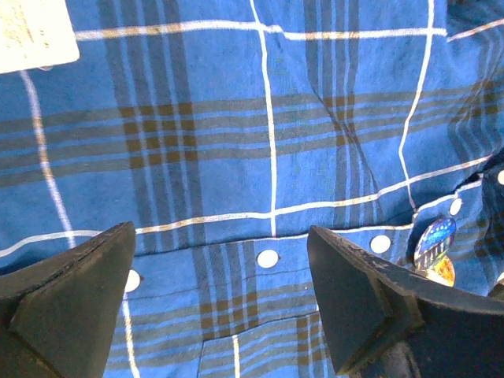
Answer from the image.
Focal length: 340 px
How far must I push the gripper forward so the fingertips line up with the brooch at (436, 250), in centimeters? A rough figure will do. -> I'd say 4 centimeters.
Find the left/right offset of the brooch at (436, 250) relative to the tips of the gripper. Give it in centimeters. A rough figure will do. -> Maybe 16 centimeters to the right.
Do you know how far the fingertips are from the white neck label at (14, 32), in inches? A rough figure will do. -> The gap is 5 inches.
